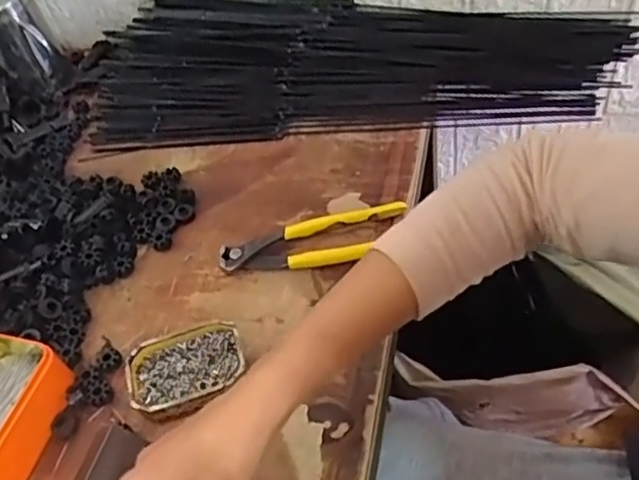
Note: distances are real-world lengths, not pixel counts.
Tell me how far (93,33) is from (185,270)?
0.391m

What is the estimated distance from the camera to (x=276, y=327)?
1.607 ft

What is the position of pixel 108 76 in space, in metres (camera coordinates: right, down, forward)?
(-0.239, -0.185, 0.692)

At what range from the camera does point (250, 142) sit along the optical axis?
62.4cm

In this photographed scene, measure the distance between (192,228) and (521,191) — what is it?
0.305 m

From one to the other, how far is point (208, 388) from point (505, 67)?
403mm

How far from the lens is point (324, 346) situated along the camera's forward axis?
1.175ft

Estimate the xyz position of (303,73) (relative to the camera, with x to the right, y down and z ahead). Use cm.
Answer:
(-1.7, -17.2, 63.4)

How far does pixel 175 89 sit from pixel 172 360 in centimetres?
31.7

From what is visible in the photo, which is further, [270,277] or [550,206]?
[270,277]

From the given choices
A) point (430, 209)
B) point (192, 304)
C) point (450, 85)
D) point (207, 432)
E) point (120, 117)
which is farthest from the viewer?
point (120, 117)

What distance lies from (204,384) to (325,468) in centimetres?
11.0

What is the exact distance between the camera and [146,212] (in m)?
0.569

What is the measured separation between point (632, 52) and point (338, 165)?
1.049ft

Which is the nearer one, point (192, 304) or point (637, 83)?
point (192, 304)

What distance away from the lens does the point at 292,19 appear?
25.48 inches

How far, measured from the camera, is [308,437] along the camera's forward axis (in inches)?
16.87

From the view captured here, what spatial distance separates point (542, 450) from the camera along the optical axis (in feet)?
1.590

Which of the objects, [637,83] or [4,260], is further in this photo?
[637,83]

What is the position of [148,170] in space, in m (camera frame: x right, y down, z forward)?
(-0.172, -0.070, 0.616)

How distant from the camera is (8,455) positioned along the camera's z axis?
42.3 centimetres

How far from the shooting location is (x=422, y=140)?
0.592 m

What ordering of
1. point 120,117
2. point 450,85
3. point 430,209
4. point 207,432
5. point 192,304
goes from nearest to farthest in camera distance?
point 207,432, point 430,209, point 192,304, point 450,85, point 120,117
